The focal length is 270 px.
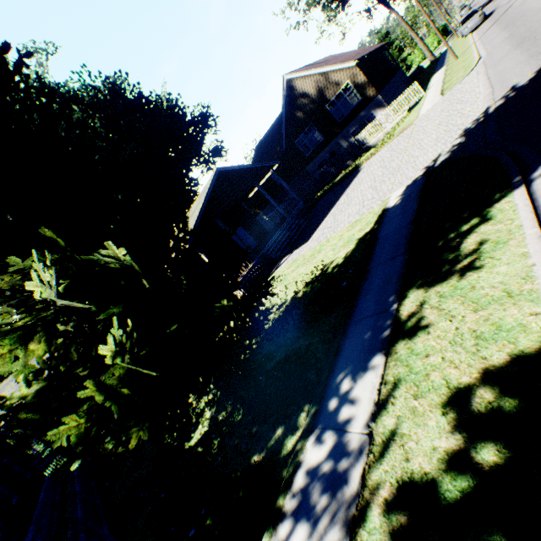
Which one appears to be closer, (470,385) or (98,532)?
(470,385)

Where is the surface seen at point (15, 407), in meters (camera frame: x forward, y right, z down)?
(4.61, -4.35, 2.33)

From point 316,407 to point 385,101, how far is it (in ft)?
93.2

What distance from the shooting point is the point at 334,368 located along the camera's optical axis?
16.4ft

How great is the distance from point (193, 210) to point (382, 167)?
11648 mm

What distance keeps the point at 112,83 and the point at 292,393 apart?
3516cm

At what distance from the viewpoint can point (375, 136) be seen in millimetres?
24359

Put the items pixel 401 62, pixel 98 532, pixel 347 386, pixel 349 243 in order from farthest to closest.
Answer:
1. pixel 401 62
2. pixel 349 243
3. pixel 98 532
4. pixel 347 386

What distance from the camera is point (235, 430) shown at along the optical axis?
20.5ft

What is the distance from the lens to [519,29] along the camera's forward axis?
536 inches

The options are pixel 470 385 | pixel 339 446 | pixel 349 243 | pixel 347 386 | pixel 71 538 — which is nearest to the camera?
pixel 470 385

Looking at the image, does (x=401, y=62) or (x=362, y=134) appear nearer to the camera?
(x=362, y=134)

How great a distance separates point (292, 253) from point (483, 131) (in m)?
9.67

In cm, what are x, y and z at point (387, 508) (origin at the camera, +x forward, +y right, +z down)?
(274, 119, 241)

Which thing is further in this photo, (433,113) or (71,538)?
(433,113)

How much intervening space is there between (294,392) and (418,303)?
3.00 metres

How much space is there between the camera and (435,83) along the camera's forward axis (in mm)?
20766

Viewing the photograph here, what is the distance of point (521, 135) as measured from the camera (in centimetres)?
616

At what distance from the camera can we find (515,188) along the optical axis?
486 cm

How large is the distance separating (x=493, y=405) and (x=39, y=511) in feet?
58.3

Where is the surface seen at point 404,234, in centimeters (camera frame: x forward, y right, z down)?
(675, 335, -90)

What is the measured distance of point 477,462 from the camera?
2477mm

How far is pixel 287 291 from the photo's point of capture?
1100 centimetres
